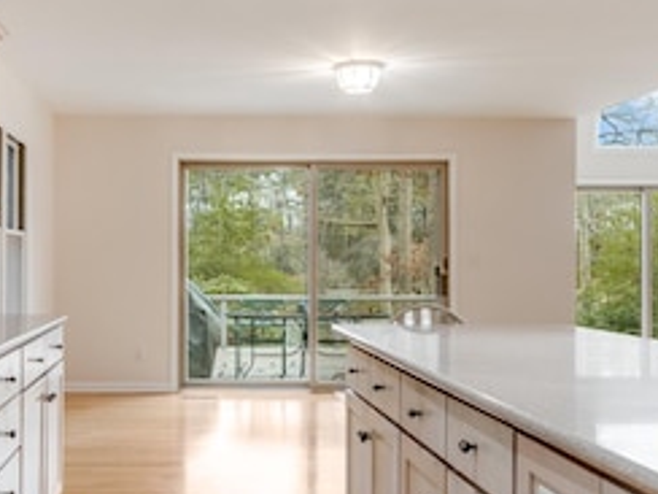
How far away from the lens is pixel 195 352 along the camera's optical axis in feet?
21.1

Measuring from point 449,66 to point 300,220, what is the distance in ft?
6.66

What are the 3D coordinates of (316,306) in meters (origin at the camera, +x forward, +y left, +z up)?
(6.49, 0.14, -0.49)

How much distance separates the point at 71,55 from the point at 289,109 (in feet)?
6.92

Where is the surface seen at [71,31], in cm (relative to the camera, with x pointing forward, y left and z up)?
(395, 138, 114)

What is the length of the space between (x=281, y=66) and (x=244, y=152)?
1704 mm

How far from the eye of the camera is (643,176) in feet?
26.0

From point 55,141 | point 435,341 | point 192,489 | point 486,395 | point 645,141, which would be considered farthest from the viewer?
point 645,141

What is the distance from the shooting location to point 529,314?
6.90 metres

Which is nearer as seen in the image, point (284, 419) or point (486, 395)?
point (486, 395)

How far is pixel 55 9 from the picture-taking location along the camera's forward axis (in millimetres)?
3588

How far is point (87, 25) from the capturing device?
3.87 m

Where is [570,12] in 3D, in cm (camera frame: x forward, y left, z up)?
(396, -113, 114)

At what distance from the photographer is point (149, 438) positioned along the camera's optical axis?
15.3ft

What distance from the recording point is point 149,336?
627 cm

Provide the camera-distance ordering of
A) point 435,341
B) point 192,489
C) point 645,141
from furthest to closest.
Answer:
1. point 645,141
2. point 192,489
3. point 435,341

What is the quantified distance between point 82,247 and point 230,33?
2846 millimetres

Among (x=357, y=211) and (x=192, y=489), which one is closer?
(x=192, y=489)

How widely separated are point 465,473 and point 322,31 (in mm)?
2963

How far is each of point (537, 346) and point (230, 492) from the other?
1882 mm

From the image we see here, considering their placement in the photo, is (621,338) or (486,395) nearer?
(486,395)

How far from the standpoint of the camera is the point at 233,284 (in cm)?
648

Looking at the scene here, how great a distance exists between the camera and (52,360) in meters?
2.98
